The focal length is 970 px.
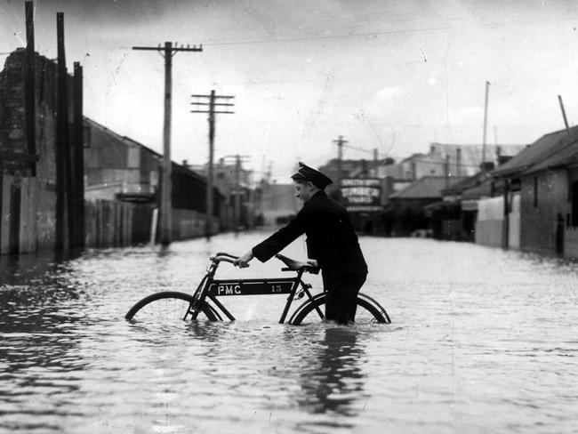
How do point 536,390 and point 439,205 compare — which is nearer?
point 536,390

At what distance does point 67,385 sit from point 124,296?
24.6 feet

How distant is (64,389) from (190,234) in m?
57.6

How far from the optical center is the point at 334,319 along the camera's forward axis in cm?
797

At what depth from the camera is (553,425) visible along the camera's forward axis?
5.14 m

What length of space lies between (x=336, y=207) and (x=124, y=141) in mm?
49947

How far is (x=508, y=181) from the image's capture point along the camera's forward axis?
158 ft

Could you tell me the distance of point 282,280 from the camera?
26.7 ft

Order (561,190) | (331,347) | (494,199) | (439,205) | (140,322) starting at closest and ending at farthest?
(331,347) → (140,322) → (561,190) → (494,199) → (439,205)

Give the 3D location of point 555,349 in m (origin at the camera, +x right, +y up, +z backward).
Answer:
(2.28, -1.13, -8.30)

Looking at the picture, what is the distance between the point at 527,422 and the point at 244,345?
3275 millimetres

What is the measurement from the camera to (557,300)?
1378cm

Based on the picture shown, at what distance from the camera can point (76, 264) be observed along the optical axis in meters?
22.1

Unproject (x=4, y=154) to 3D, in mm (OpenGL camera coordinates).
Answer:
(-7889, 1741, -26984)

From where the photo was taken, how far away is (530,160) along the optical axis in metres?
45.5

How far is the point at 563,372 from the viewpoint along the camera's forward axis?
698cm

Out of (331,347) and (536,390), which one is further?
(331,347)

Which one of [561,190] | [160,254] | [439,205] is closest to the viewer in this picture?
[160,254]

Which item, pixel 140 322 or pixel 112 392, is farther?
pixel 140 322

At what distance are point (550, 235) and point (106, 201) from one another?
57.7ft

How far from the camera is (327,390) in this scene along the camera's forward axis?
6.02m

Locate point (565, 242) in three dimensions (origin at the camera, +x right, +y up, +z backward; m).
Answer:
(10.21, -0.94, -35.94)

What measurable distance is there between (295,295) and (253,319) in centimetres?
193
